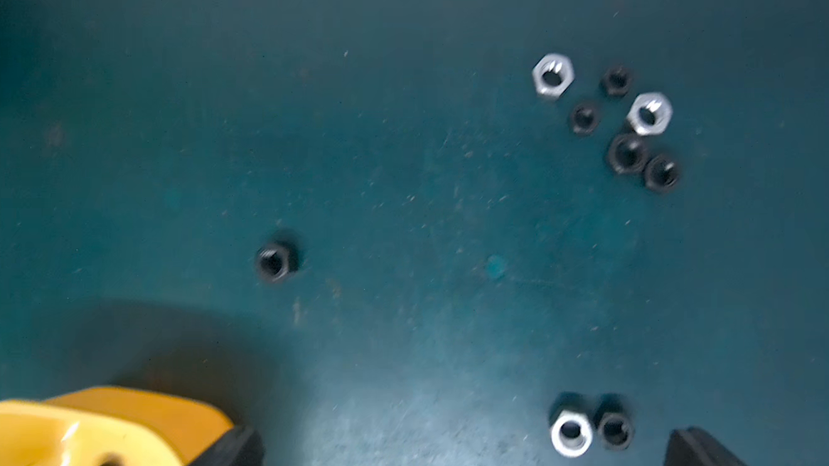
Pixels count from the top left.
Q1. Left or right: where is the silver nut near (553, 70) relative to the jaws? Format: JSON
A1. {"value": "right"}

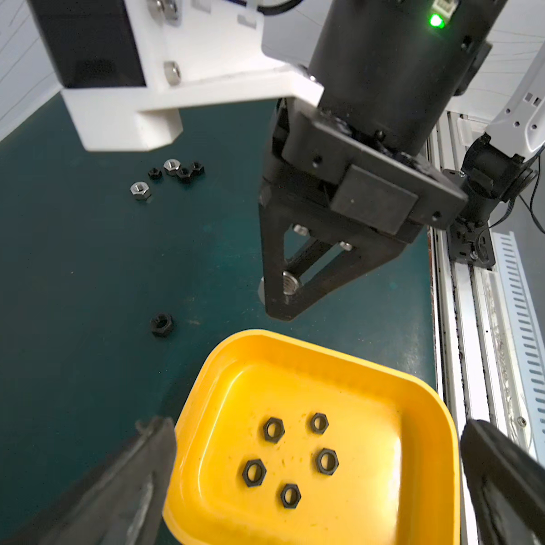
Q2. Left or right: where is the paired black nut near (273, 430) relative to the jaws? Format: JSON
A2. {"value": "left"}

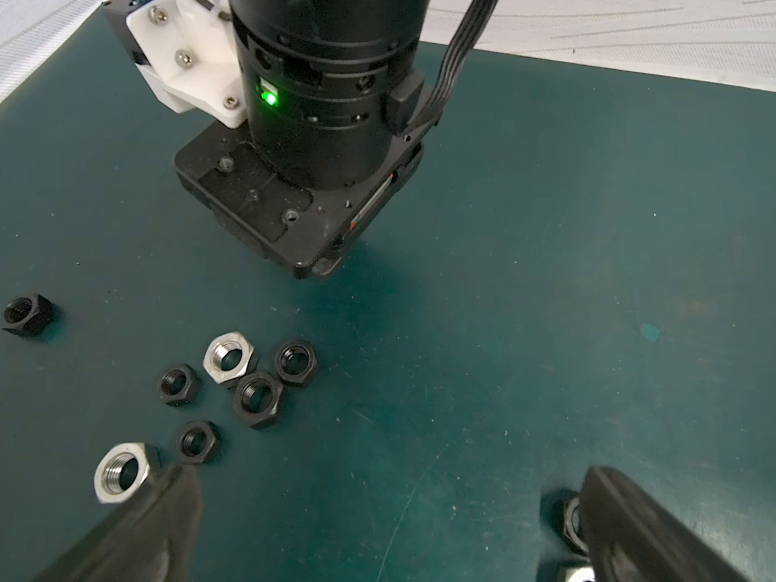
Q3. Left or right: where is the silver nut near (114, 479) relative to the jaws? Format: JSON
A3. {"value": "left"}

